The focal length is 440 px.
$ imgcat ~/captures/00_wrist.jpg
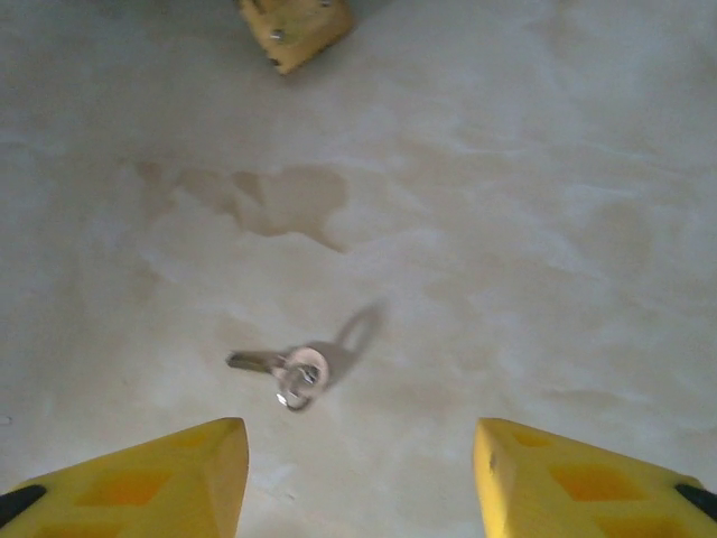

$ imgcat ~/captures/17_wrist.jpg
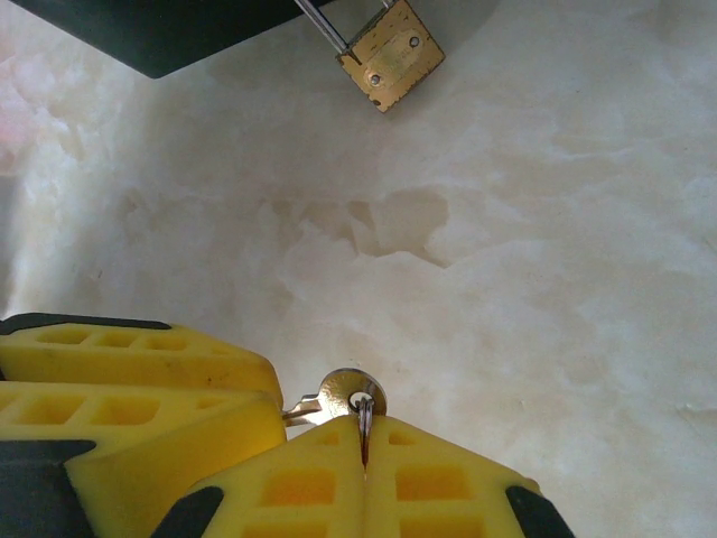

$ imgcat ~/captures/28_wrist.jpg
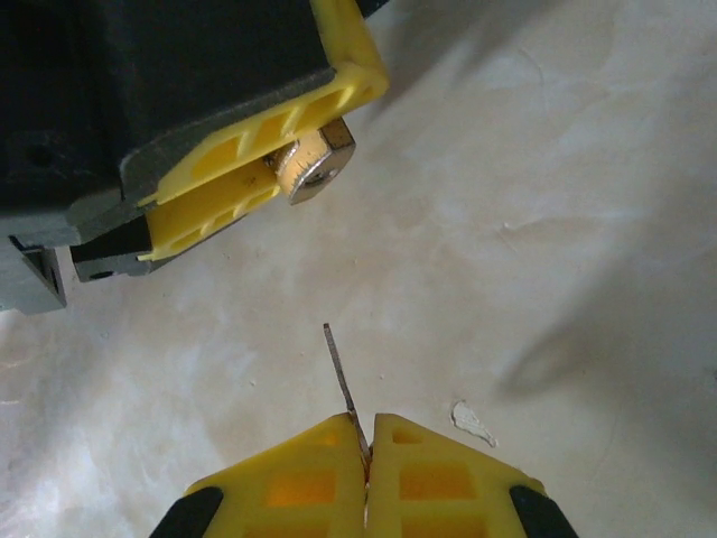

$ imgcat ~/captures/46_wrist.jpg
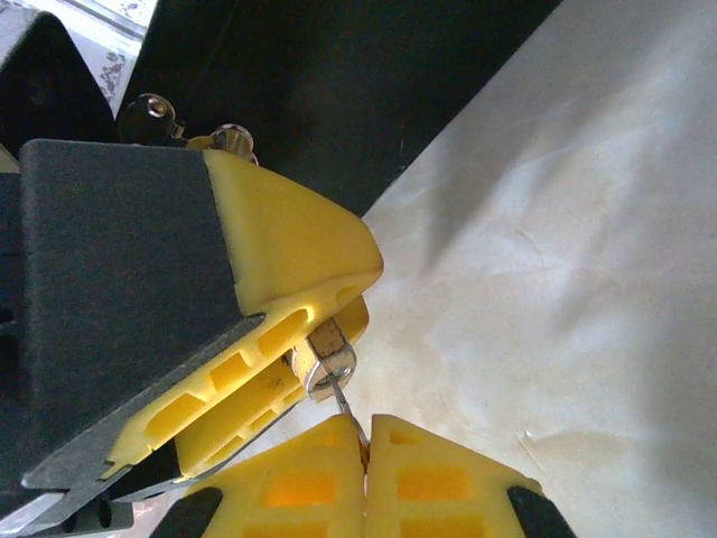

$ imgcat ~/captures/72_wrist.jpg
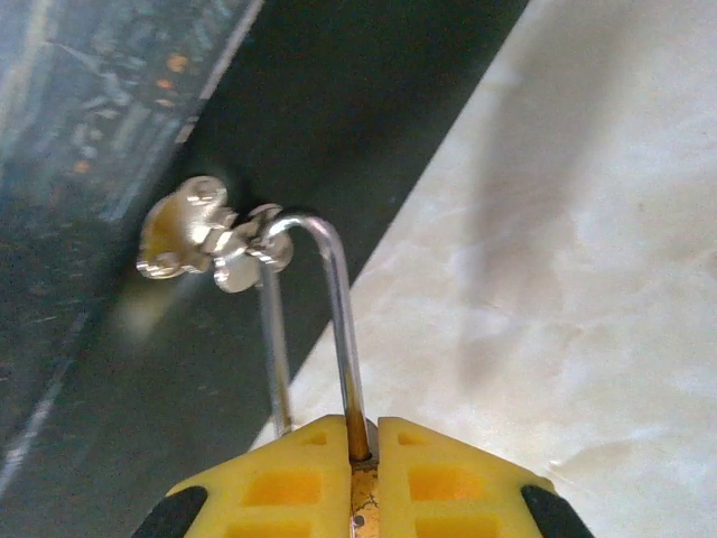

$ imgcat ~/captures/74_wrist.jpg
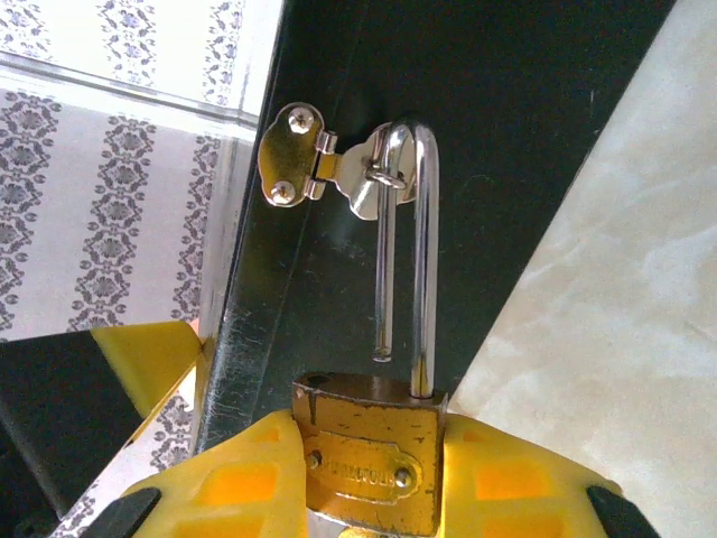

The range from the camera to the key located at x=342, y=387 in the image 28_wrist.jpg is 119 millimeters.
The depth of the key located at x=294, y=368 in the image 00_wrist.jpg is 147 millimeters.
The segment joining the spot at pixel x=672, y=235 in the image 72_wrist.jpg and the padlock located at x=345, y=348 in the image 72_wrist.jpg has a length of 93 millimeters.
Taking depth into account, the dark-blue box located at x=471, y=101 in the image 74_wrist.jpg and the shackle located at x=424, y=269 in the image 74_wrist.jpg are 46 millimeters apart.
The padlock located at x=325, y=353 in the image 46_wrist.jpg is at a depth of 90 millimeters.
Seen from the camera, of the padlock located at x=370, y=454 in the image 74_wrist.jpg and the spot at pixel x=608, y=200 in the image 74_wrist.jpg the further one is the spot at pixel x=608, y=200 in the image 74_wrist.jpg.
